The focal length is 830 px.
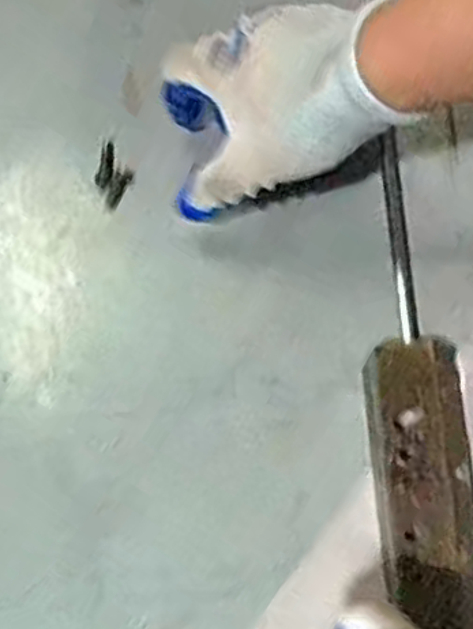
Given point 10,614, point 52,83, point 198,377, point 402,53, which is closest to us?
point 402,53

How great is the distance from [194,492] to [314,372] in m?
0.098

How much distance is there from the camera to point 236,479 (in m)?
0.467

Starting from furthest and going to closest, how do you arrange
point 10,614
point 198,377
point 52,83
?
point 52,83 > point 198,377 > point 10,614

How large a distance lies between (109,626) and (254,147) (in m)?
0.269

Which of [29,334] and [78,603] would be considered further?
[29,334]

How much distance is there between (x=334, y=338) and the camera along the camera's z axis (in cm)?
49.1

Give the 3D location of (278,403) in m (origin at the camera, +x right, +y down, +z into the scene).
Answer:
(0.025, 0.052, 0.481)

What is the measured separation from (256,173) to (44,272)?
149mm

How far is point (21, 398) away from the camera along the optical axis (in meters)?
0.487

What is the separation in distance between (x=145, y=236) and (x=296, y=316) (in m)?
0.104

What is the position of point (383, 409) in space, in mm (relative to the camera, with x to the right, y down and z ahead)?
(79, 50, 440)

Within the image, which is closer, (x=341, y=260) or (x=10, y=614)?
(x=10, y=614)

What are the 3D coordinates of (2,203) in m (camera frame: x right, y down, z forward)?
(-0.142, -0.066, 0.531)

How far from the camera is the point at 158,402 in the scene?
0.485m

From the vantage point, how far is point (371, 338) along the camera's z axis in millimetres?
485

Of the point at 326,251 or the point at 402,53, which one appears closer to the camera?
the point at 402,53

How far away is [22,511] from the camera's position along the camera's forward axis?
46.5cm

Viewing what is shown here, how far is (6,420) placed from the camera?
0.483 metres

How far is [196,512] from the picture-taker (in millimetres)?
463

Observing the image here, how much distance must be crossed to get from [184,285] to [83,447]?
0.113m

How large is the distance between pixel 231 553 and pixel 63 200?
237 millimetres

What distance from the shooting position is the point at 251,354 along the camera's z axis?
0.493 m
